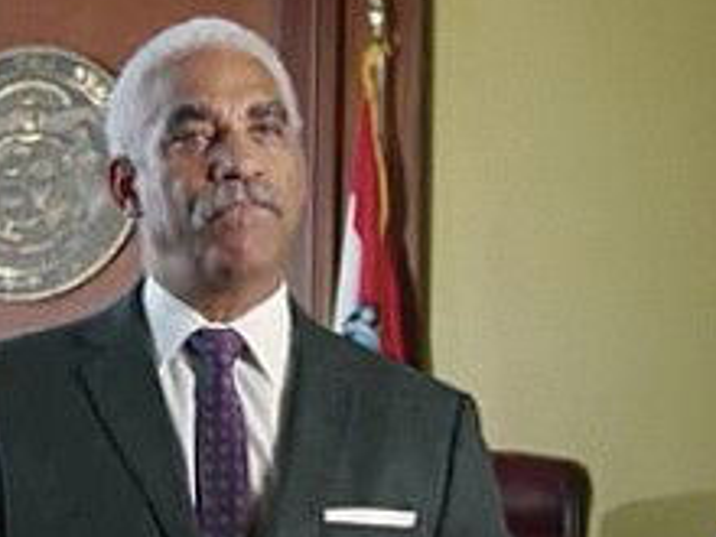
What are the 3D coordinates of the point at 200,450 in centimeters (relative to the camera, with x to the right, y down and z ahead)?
(-13, 15, 219)

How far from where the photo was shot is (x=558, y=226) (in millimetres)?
6401

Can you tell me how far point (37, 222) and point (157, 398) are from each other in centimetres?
473

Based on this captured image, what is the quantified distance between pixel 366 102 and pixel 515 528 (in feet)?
4.93

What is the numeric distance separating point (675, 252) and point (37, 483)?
169 inches

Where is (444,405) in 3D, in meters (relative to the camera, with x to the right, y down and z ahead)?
(0.08, 0.12, 2.28)

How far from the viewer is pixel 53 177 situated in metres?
6.86

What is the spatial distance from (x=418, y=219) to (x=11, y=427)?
4.33m

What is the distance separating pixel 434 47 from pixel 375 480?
4.48m

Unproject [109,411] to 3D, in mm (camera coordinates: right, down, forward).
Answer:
(-209, 120, 2162)

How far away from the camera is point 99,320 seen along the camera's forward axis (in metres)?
2.28

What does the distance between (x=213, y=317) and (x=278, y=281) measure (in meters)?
0.06

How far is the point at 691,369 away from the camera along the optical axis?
6.23 m

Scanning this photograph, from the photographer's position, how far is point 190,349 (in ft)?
7.31

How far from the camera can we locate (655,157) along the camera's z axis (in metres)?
6.35

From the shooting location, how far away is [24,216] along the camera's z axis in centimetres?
686

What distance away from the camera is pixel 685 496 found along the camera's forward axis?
20.3 ft

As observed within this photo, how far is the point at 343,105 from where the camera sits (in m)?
6.54
